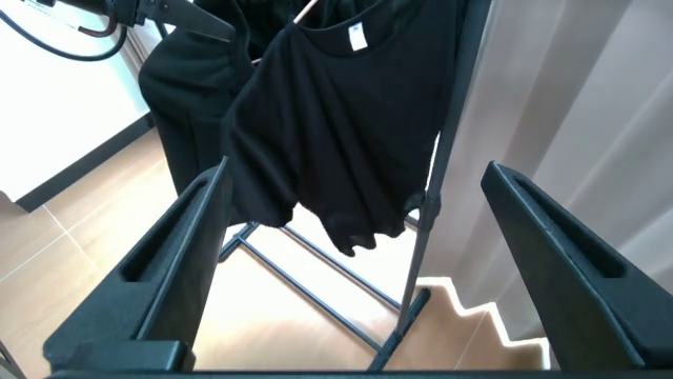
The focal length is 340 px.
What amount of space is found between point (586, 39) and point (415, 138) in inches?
11.40

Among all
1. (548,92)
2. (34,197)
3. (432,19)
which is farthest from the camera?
(34,197)

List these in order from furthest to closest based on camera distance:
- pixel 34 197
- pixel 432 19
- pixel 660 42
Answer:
1. pixel 34 197
2. pixel 660 42
3. pixel 432 19

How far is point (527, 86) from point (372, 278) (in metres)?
0.897

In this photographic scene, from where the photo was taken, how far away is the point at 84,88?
159.0 cm

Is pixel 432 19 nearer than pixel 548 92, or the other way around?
pixel 432 19

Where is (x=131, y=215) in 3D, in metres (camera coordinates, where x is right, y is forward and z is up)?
(-0.935, 1.568, -0.121)

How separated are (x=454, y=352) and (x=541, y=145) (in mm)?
805

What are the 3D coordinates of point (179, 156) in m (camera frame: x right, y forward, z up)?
(-0.262, 0.577, 0.056)

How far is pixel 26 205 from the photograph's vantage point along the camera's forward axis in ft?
5.248

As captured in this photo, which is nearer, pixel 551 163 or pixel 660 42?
pixel 660 42

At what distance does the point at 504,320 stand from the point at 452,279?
0.216m

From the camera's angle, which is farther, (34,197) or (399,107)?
(34,197)

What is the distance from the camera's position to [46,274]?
4.573ft

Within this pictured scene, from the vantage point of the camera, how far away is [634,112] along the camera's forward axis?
1.637 ft

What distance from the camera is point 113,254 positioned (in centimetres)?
144.3

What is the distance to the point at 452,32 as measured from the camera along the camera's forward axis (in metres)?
0.327

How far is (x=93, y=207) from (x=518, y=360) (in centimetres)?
188.7

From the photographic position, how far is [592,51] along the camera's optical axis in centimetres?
46.6

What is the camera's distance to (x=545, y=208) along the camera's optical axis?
111mm

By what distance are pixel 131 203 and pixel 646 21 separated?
182.6cm

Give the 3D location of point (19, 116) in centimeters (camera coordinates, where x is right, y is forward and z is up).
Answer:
(-134.4, 143.8, 31.3)

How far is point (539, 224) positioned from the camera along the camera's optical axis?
0.106 meters
